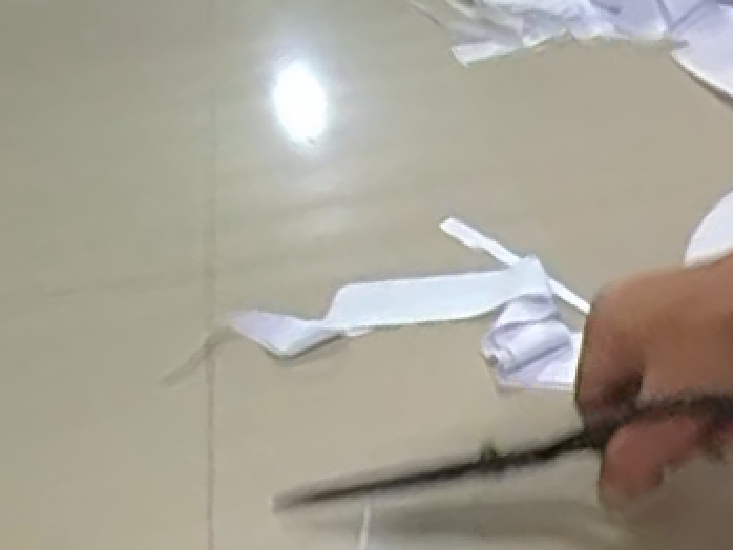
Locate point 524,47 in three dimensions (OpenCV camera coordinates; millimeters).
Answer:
(115, -166, 881)

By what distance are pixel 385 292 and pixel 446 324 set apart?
0.042 m

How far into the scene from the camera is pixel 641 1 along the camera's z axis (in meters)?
0.872

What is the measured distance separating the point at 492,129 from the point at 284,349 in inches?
12.07

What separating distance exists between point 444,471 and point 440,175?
0.349 metres

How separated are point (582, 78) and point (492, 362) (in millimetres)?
327

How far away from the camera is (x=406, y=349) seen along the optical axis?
64.8cm

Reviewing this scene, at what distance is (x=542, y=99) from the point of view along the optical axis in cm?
88.0

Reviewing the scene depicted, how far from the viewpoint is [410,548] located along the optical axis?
564 millimetres

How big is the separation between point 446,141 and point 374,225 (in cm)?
8.0

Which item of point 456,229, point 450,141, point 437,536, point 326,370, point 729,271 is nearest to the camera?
point 729,271

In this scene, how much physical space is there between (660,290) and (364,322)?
19.5 cm

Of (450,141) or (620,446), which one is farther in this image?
(450,141)

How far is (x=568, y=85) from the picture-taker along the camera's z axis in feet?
2.884

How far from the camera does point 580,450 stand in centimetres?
55.0

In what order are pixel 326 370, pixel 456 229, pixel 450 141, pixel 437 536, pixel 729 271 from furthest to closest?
1. pixel 450 141
2. pixel 456 229
3. pixel 326 370
4. pixel 437 536
5. pixel 729 271

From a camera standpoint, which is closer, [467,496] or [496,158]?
[467,496]

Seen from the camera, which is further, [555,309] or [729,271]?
[555,309]

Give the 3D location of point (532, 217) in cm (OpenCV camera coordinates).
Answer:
(12.6, -4.4, 91.7)

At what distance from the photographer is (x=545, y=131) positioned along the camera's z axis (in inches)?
35.07

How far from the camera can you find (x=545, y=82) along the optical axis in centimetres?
87.5

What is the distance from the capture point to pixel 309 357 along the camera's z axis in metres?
0.639

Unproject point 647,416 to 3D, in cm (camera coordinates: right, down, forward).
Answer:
(11.7, 5.9, 49.8)
